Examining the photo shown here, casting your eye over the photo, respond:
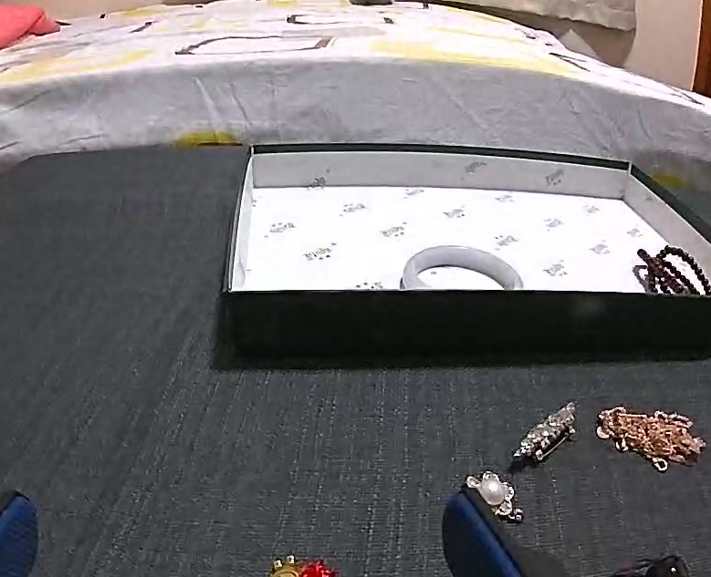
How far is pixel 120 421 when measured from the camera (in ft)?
0.698

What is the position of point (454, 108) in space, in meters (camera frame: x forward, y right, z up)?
(0.605, 0.116, 0.202)

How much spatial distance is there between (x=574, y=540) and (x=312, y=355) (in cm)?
14.1

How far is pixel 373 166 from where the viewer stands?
42.5 cm

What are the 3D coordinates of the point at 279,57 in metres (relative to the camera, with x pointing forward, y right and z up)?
(0.608, -0.077, 0.267)

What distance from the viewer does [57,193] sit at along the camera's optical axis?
16.91 inches

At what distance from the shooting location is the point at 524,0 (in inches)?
68.08

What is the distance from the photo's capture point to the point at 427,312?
0.248 metres

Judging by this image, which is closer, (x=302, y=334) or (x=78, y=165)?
(x=302, y=334)

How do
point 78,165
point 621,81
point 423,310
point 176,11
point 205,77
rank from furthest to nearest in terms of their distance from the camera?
1. point 176,11
2. point 621,81
3. point 205,77
4. point 78,165
5. point 423,310

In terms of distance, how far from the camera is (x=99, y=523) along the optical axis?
169mm

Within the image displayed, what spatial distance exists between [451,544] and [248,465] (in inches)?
4.39

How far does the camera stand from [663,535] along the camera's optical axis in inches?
7.09

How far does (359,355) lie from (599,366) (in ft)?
0.403

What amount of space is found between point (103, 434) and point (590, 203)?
15.96 inches

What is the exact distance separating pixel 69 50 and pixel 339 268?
871 mm

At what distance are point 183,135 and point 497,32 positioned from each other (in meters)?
0.866

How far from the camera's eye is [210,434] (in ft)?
0.694

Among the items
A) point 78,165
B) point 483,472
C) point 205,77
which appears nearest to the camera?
point 483,472

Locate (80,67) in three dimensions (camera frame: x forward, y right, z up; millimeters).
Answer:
(648, -350, 308)

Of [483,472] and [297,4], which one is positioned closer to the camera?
[483,472]

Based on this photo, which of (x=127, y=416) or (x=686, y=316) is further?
(x=686, y=316)

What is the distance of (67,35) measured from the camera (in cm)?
123.6
